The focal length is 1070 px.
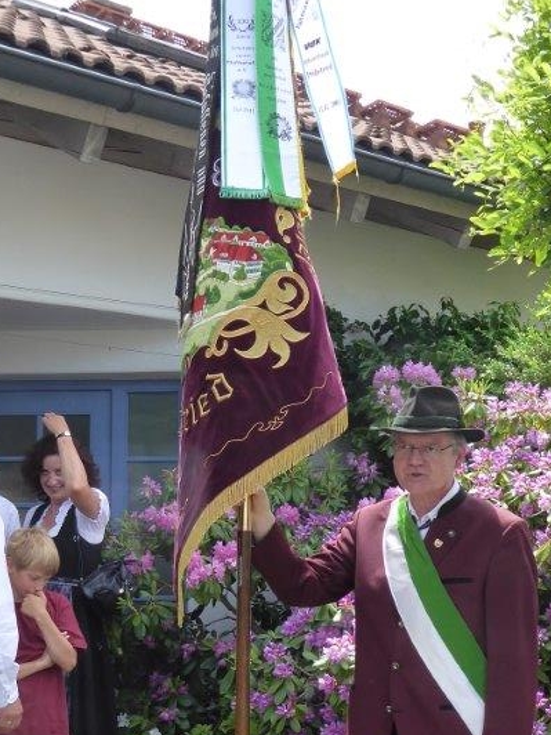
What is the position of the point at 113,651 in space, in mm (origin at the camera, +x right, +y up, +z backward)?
(-781, -1370, -5072)

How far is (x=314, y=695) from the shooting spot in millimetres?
4451

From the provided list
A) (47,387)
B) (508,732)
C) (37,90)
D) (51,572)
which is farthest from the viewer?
(47,387)

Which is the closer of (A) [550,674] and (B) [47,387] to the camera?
(A) [550,674]

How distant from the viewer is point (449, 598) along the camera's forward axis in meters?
3.10

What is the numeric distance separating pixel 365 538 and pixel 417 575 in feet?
0.94

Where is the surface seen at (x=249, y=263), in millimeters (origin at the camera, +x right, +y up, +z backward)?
(-80, 320, -3352)

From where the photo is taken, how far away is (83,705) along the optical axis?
4833mm

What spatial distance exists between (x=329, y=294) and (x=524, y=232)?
3.63 meters

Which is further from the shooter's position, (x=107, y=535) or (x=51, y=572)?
(x=107, y=535)

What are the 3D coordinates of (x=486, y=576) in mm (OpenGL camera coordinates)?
(623, -616, -3088)

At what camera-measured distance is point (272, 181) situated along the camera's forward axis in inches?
129

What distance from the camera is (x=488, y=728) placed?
2922 mm

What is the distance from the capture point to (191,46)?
953 cm

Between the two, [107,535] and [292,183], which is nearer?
[292,183]

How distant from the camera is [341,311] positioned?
6523 millimetres

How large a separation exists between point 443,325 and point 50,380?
2.36 m

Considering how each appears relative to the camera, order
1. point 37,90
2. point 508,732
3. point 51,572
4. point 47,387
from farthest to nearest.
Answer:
1. point 47,387
2. point 37,90
3. point 51,572
4. point 508,732

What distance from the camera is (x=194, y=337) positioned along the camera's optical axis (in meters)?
3.38

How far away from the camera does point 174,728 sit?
16.3 ft

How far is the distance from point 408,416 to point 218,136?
1062 mm

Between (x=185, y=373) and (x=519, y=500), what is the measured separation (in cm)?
186

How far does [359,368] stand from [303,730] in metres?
2.33
